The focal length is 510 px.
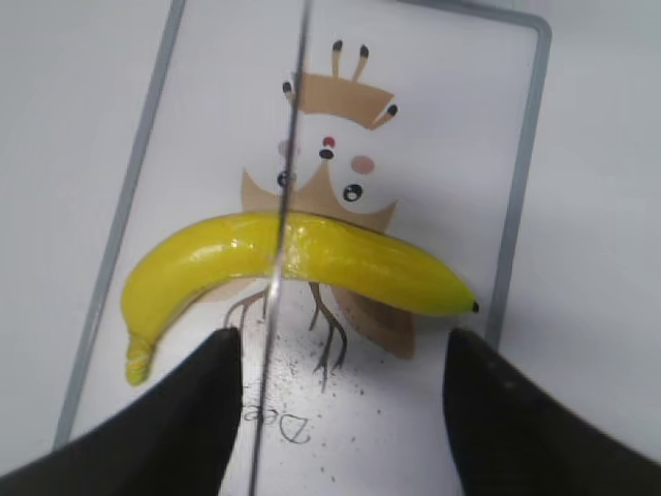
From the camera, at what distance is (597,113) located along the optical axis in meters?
0.291

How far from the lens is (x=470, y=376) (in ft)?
0.340

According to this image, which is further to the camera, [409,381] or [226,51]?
[226,51]

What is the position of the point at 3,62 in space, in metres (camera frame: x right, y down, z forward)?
(-0.194, -0.100, 0.300)

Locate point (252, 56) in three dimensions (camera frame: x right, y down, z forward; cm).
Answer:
(-4.7, -10.3, 29.6)

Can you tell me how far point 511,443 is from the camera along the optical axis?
8.3 centimetres

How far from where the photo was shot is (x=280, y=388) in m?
0.274

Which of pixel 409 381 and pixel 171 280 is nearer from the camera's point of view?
pixel 171 280

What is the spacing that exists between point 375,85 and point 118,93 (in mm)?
149

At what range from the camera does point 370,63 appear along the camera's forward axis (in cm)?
29.5

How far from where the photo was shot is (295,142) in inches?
11.40

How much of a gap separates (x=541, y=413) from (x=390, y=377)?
0.197m

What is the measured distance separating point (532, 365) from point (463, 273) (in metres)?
0.062

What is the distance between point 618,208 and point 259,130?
0.676ft

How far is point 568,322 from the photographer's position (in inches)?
11.02

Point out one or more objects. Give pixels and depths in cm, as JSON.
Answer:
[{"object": "thin blade", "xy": [271, 311], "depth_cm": 27.7}, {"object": "banana", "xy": [362, 264], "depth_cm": 25.0}]

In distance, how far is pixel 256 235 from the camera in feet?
0.820

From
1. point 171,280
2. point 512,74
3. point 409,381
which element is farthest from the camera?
point 512,74
